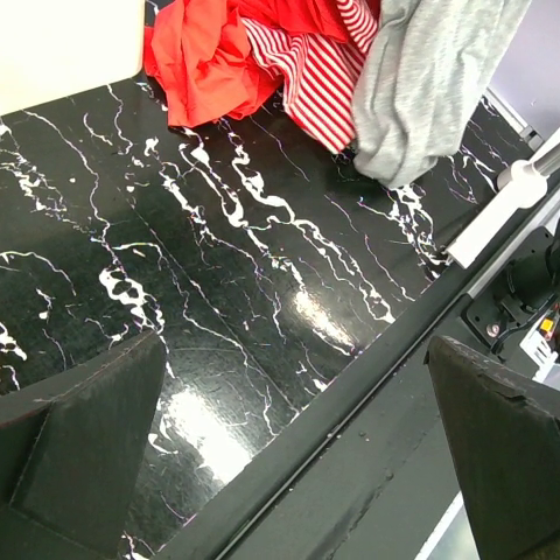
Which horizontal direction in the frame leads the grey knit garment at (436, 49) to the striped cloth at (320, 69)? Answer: left
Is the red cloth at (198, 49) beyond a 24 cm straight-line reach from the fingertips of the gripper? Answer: yes
